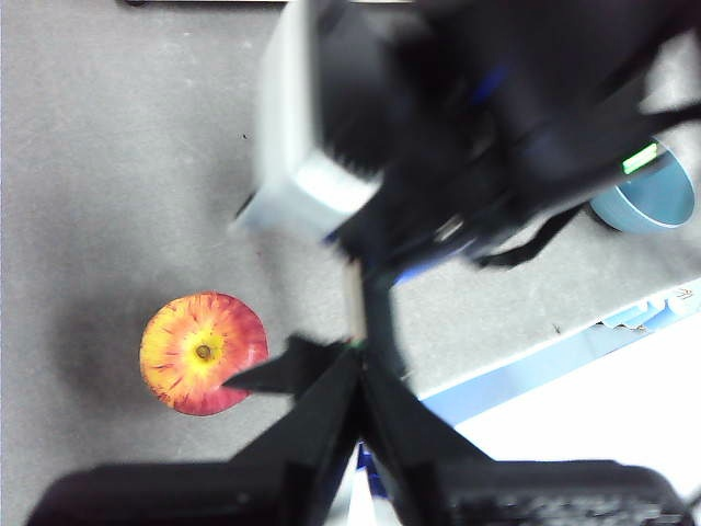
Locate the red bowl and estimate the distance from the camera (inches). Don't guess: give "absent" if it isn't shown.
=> absent
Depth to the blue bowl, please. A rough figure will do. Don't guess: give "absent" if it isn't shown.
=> 22 inches.
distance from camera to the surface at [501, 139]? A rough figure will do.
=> 6 inches.
